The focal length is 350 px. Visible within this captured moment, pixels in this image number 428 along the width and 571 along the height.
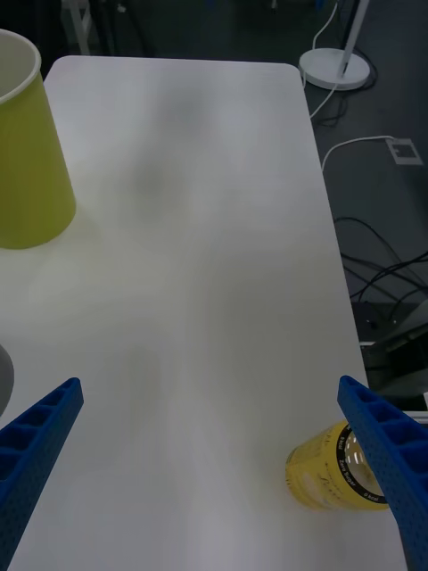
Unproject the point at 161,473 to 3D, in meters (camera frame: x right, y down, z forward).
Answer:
(-0.056, 0.206, 0.385)

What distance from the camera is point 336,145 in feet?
6.19

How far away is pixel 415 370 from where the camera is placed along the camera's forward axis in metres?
0.69

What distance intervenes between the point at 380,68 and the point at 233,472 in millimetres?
2815

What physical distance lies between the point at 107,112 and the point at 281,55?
225.7cm

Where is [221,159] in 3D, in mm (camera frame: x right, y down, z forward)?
(17, -247, 674)

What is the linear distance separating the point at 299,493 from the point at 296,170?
1.754 feet

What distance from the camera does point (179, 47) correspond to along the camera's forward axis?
2.54 meters

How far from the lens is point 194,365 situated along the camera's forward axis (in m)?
0.45

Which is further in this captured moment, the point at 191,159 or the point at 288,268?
the point at 191,159

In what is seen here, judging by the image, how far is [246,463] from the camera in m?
0.39

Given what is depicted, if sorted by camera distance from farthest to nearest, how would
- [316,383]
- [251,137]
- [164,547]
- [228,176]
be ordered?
[251,137], [228,176], [316,383], [164,547]

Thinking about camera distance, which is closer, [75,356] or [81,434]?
[81,434]

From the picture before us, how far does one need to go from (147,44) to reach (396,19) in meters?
2.54

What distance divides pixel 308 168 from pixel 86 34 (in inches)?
93.58

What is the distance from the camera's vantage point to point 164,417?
0.42m

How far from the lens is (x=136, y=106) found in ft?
2.50

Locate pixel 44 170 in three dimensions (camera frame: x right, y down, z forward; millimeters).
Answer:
(-227, -157, 469)

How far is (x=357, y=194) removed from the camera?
168.8 cm

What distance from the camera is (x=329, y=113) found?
80.82 inches

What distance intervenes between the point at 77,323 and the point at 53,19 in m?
1.38

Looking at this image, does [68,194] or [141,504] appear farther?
[68,194]

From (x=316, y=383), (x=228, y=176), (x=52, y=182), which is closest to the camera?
(x=316, y=383)
